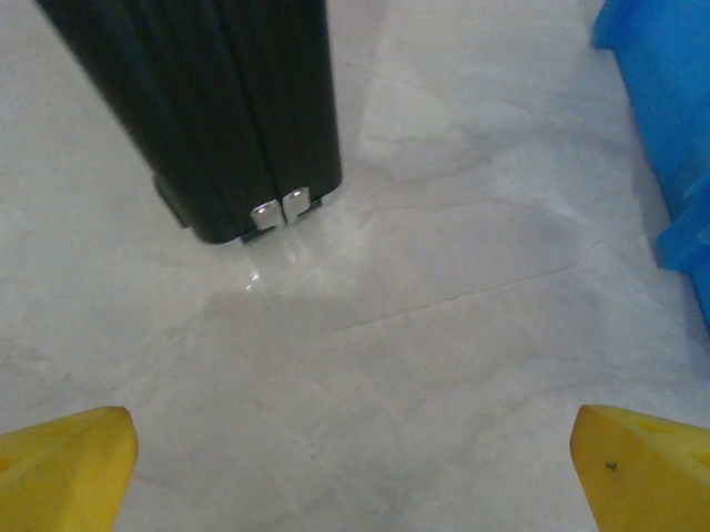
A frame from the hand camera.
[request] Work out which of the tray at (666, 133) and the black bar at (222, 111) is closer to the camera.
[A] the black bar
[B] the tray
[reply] A
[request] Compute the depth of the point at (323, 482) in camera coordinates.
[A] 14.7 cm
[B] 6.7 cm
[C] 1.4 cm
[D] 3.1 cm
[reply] A
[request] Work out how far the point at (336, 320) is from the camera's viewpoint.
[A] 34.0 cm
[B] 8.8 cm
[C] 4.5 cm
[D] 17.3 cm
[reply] D
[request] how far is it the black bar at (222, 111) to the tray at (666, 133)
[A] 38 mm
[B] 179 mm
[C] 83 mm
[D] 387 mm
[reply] B
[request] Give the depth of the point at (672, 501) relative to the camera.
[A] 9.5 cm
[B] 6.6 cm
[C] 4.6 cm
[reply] B
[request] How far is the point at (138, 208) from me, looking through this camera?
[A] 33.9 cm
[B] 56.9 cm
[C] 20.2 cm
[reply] C
